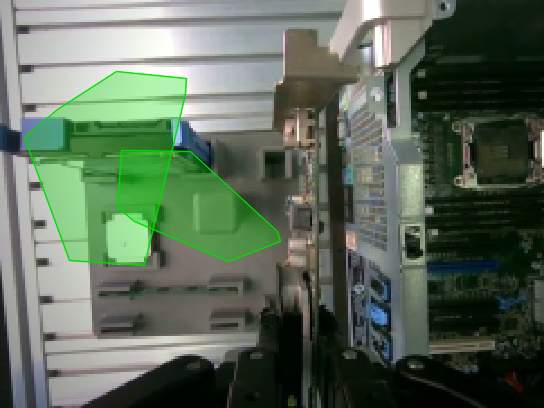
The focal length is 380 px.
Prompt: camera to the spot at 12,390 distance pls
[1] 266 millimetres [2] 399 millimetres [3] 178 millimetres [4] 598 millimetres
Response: [2]

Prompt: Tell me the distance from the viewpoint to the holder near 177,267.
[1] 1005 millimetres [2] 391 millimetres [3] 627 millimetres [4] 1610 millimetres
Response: [2]

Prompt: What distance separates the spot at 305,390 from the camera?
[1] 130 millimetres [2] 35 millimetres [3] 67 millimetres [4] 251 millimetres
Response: [1]

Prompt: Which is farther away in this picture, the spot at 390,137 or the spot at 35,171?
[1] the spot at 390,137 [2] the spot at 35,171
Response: [2]

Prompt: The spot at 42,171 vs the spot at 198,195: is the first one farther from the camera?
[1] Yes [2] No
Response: [1]

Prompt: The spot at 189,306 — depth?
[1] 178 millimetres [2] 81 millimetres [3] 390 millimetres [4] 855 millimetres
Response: [3]

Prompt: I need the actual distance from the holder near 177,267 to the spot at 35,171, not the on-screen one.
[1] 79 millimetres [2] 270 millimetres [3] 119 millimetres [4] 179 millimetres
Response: [4]

